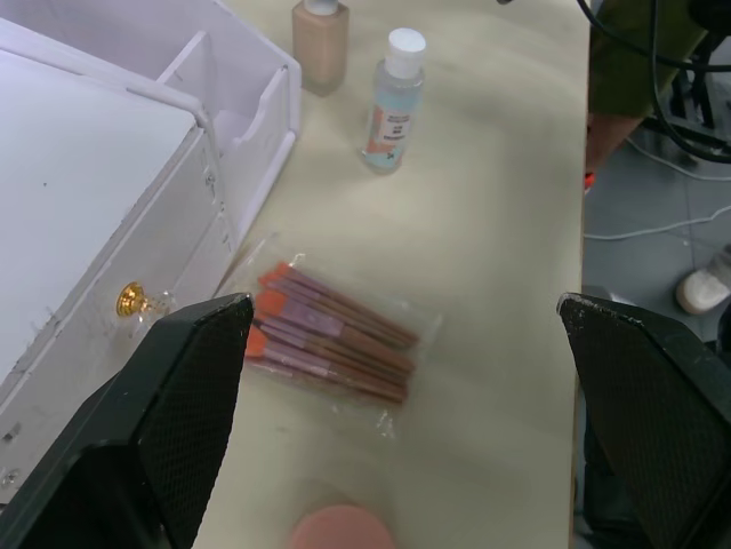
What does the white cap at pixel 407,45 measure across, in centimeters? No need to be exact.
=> 2
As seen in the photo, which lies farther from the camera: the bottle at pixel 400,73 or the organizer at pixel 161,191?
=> bottle
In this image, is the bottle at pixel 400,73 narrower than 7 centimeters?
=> Yes
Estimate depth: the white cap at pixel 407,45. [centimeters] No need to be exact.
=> 26
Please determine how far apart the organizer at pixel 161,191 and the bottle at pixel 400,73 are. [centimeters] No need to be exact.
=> 16
